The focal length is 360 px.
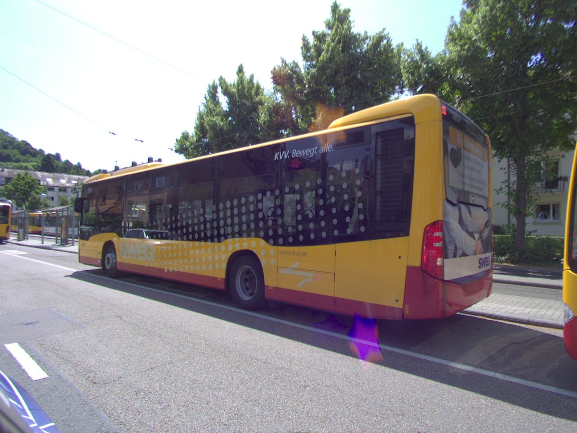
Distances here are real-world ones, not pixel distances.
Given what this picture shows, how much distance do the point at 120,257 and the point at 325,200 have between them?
679cm

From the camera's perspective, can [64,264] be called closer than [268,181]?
No

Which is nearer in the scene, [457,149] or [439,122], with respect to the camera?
[439,122]

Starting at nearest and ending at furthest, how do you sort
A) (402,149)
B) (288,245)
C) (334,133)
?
1. (402,149)
2. (334,133)
3. (288,245)

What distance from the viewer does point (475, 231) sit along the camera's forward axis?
4.69 m

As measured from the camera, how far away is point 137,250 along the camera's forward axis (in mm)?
8965

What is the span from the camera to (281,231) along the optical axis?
5642 mm

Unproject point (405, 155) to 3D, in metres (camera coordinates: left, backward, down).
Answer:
(-1.45, -4.41, -0.74)

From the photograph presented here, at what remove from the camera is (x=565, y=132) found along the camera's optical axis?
16778 millimetres

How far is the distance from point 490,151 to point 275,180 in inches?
147

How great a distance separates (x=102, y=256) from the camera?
10.7 metres

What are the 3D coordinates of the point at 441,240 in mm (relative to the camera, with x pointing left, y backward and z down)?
(-1734, -3999, 260)

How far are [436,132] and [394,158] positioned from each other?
62 cm

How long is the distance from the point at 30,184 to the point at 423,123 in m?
93.4

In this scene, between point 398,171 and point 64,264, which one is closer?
point 398,171

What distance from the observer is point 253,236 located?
6.03m

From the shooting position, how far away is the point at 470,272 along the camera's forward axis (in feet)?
15.0

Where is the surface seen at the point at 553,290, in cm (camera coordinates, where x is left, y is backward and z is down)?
(-661, -872, 180)

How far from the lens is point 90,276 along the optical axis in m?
11.1

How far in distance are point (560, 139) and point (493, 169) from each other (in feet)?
46.1

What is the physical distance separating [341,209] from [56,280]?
8936mm

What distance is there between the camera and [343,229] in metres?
5.67

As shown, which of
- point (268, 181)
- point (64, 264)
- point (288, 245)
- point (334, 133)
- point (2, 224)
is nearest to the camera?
point (334, 133)
